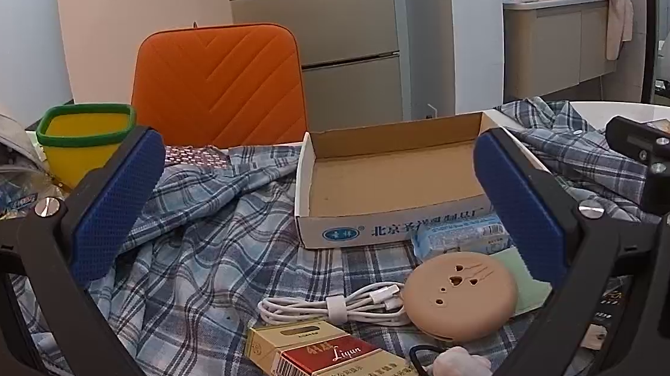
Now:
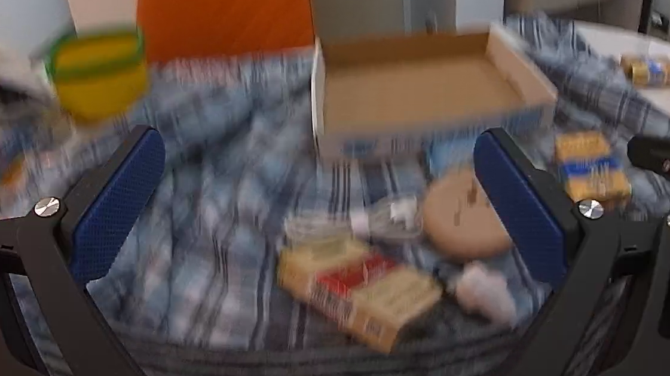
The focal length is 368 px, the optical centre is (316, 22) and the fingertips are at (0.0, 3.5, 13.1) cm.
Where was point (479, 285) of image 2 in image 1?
[461, 366]
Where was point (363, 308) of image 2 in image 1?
out of view
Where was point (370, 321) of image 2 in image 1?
out of view
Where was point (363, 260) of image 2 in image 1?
[336, 342]
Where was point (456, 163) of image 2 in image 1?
[441, 247]
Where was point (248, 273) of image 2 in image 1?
[219, 346]
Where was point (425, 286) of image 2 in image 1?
[400, 368]
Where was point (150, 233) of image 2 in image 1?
[124, 297]
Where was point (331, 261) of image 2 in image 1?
[302, 340]
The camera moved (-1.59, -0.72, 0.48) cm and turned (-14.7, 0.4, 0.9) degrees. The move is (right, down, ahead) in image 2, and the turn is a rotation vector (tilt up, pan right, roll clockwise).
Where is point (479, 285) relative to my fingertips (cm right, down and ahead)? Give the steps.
Match in image 1: (461, 366)
Lens distortion: too large to triangulate
Depth by eye ≈ 15.3 cm
Right of the camera ≈ 9.3 cm
Down from the camera ≈ 15.0 cm
Offset = (right, down, depth) - fingertips = (9.3, 15.0, 15.3) - (0.0, 3.5, 13.1) = (9.3, 11.5, 2.2) cm
Would the fingertips close on that exact spot? no
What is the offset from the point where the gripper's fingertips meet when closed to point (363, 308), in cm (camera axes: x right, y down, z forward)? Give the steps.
Match in image 1: out of view, so can't triangulate
Depth by eye ≈ 14.5 cm
Right of the camera ≈ 2.4 cm
Down from the camera ≈ 14.7 cm
Offset = (right, down, depth) - fingertips = (2.4, 14.7, 14.5) - (0.0, 3.5, 13.1) = (2.4, 11.2, 1.4) cm
Would the fingertips close on that exact spot? no
